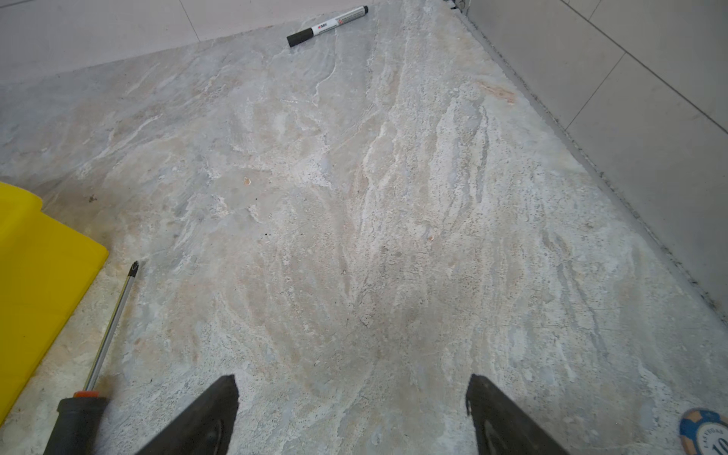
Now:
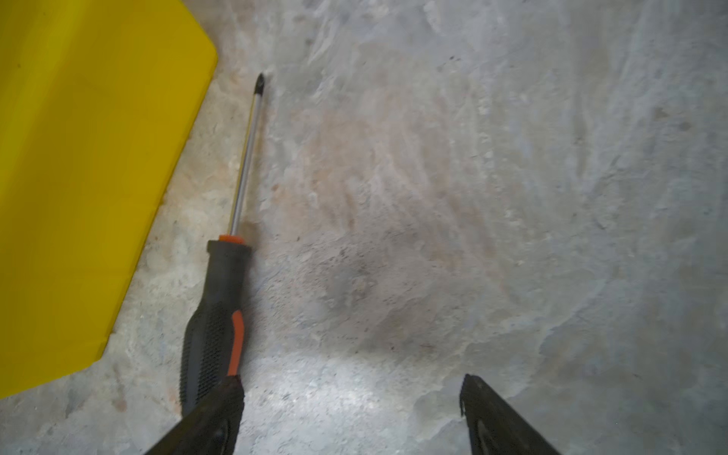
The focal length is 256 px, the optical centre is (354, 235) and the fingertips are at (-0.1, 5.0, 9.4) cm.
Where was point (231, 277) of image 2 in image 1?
[77, 432]
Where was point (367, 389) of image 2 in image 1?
out of view
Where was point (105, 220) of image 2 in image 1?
out of view
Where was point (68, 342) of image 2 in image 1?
out of view
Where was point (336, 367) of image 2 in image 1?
out of view
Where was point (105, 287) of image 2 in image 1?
out of view
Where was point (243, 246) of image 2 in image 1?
[95, 398]
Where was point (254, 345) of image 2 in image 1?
out of view
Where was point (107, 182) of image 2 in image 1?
out of view
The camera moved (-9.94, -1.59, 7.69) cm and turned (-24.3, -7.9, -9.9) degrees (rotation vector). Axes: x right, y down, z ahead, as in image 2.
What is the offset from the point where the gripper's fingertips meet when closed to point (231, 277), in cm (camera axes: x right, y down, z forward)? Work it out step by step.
In image 1: (77, 432)
Lens distortion: small
Without the rotation = (77, 432) rotated by (24.3, 7.9, 9.9) degrees = (163, 251)
Shift in x = 163 - 231 = -68 px
Pixels from centre = 163 - 354 = -191 px
Depth = (focal length · move right - pixels from centre · move ahead) / shift = (256 · (-9.94) - (-191) · 7.69) / (-68) = (-2544.64 - (-1468.79)) / (-68) = -1075.85 / (-68) = 15.8 cm
Right of the camera ≈ -7.6 cm
Down from the camera ≈ 2.4 cm
From the fingertips = (right, down, depth) - fingertips = (-7.6, 2.4, 15.8) - (-0.1, 5.0, 9.4) = (-7.5, -2.6, 6.4) cm
Between the fingers? no
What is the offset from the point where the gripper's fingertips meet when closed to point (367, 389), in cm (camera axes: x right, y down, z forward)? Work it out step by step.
In image 1: out of view, so can't triangulate
Depth by eye ≈ 14.9 cm
Right of the camera ≈ 0.8 cm
Down from the camera ≈ 8.4 cm
From the fingertips = (right, down, depth) - fingertips = (0.8, 8.4, 14.9) - (-0.1, 5.0, 9.4) = (0.9, 3.4, 5.5) cm
Between the fingers? no
